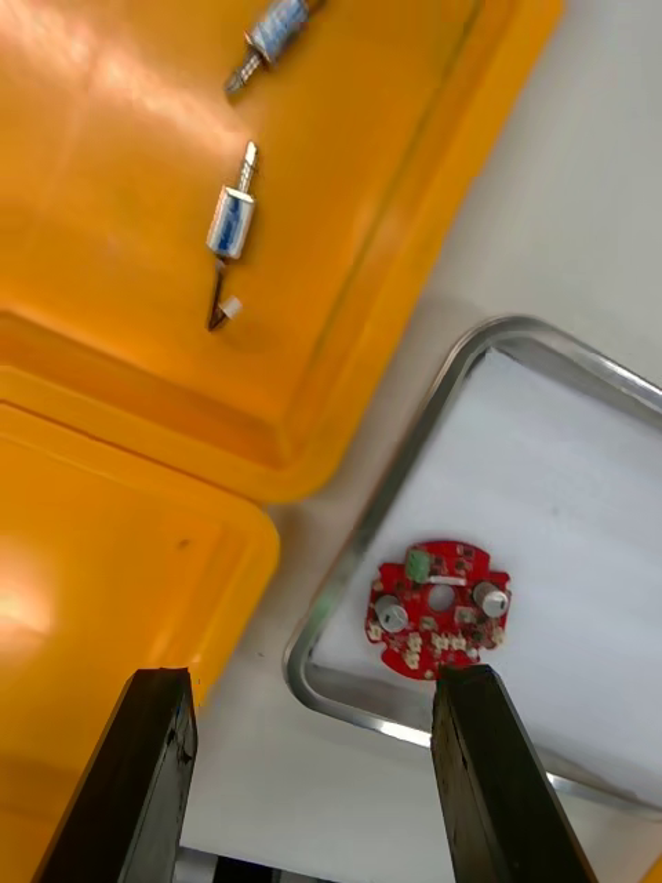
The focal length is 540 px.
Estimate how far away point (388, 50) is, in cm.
26.2
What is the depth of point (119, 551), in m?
0.315
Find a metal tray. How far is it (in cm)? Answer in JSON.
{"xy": [389, 472], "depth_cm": 28.9}
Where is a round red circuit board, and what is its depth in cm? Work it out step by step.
Location: (437, 627)
Opposite edges: (427, 682), (447, 542)
Span in pixels = sqrt((447 - 427)**2 + (682 - 542)**2) = 141 px
Actual span ~ 9.1 cm
Depth = focal length * actual span / span in pixels = 540 * 9.1 / 141 = 34.9 cm
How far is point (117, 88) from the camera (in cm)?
25.3
